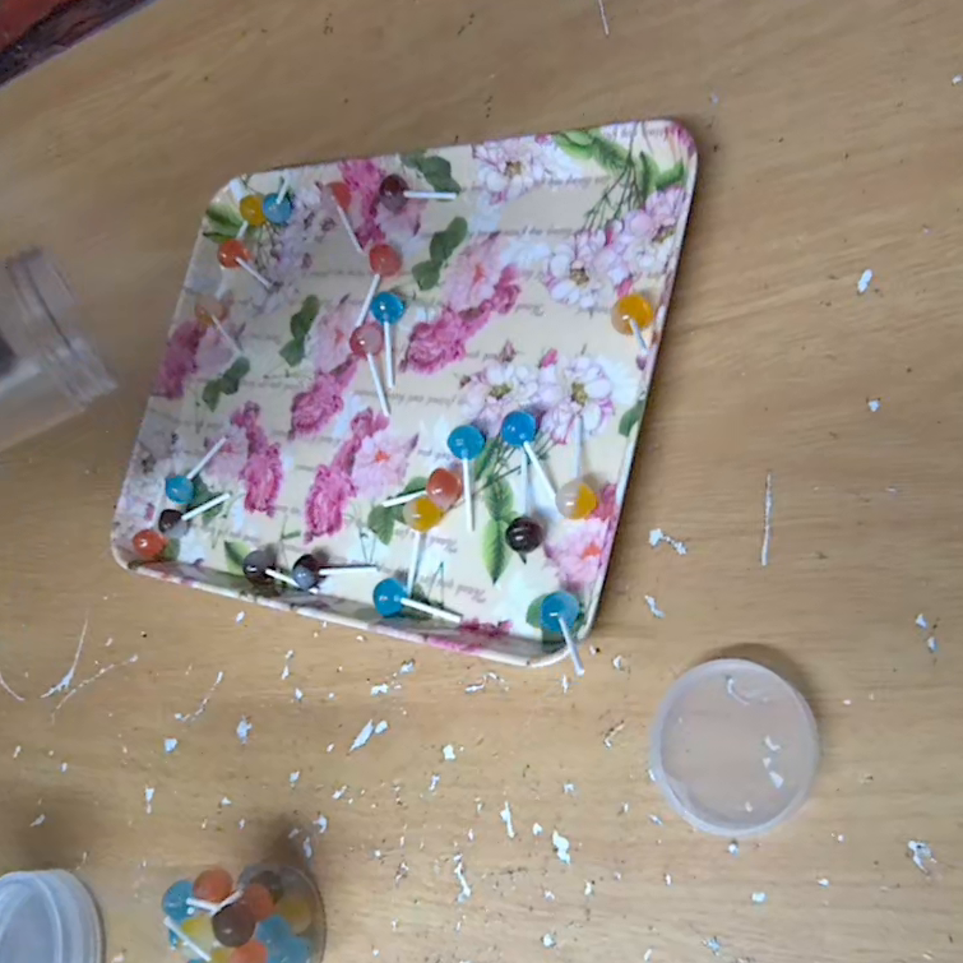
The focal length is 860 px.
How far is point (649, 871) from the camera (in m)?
0.30
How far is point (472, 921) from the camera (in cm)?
32.7
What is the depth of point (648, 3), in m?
0.38
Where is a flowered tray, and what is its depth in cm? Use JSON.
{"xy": [532, 231], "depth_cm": 38.1}
